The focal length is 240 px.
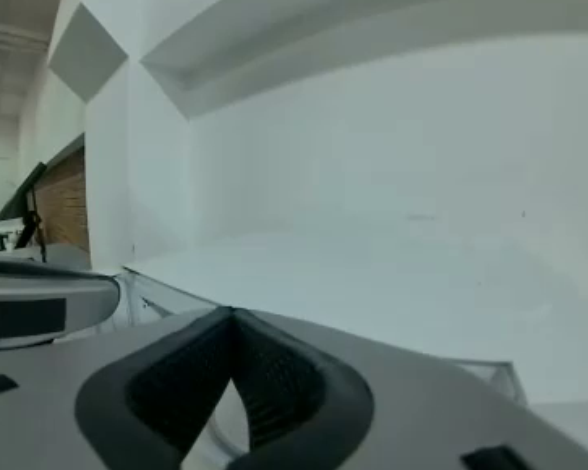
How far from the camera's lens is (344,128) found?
44.5 centimetres

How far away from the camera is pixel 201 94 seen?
58.0 centimetres

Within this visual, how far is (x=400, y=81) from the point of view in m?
0.379

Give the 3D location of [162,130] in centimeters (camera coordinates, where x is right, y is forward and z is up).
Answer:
(-34.9, 55.1, 27.6)

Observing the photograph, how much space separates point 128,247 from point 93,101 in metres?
0.539

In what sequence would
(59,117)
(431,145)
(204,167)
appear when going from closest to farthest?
(431,145)
(204,167)
(59,117)

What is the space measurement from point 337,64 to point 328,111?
0.099 m

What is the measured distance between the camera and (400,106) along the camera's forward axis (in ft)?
1.280

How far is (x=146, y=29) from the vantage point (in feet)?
1.383

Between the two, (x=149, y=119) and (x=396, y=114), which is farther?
(x=149, y=119)

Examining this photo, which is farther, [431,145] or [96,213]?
[96,213]

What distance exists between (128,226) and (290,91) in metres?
0.505

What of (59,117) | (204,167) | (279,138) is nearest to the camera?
(279,138)

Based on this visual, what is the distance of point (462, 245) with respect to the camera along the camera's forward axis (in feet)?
1.301

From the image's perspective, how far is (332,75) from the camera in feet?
1.403

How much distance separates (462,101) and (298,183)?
1.117 ft

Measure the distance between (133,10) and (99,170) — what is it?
0.500 meters

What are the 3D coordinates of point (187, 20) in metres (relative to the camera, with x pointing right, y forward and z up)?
(-0.213, 0.363, 0.459)

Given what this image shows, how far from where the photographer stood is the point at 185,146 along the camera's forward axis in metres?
0.620

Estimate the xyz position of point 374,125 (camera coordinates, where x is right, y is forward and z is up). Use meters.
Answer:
(0.155, 0.419, 0.193)

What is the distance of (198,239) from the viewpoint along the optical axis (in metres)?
0.679

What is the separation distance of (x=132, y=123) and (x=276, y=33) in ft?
1.388
